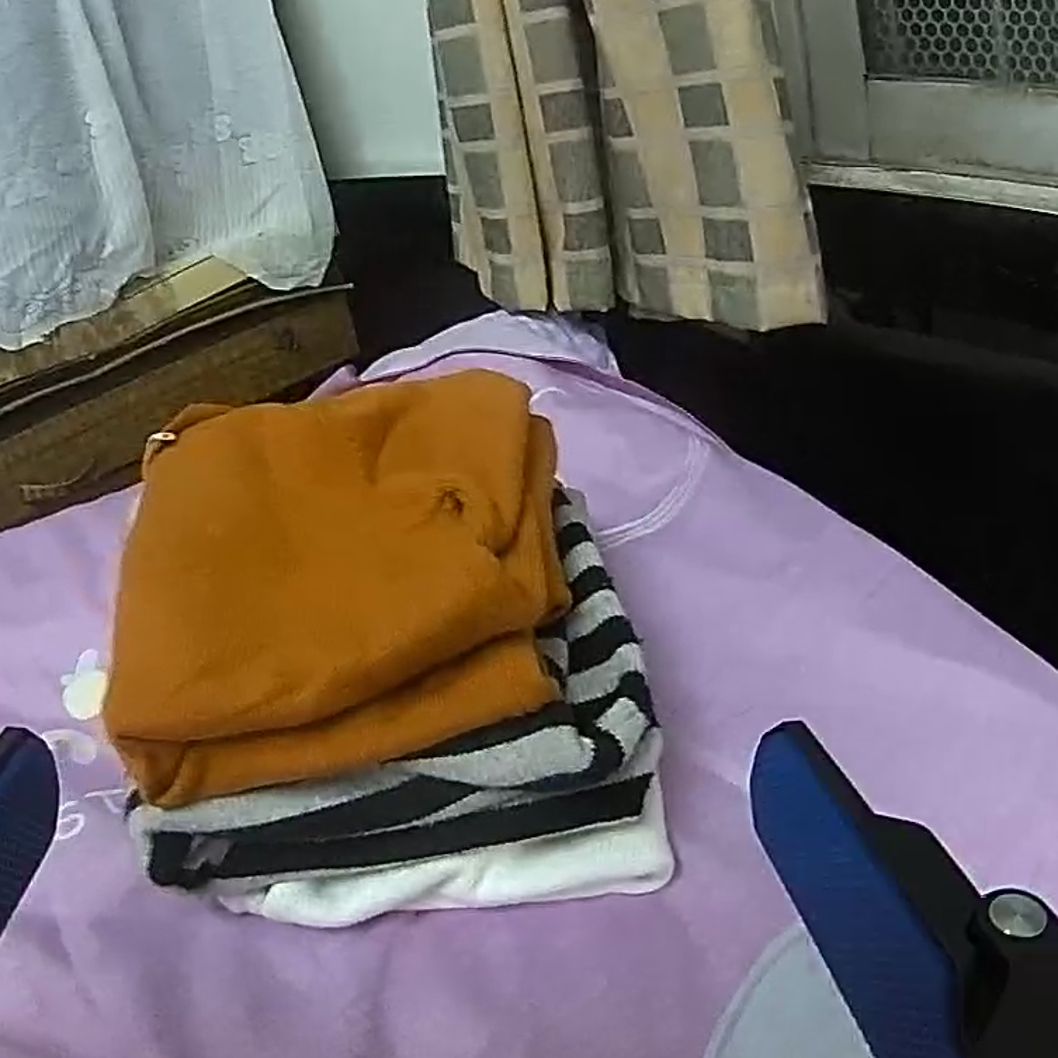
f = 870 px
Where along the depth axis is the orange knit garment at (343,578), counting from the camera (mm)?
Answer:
286 millimeters
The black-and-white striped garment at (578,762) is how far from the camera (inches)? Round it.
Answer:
10 inches
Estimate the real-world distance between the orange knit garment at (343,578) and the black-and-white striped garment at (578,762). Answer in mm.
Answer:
97 millimeters
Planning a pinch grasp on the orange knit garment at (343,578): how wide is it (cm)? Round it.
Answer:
16 centimeters
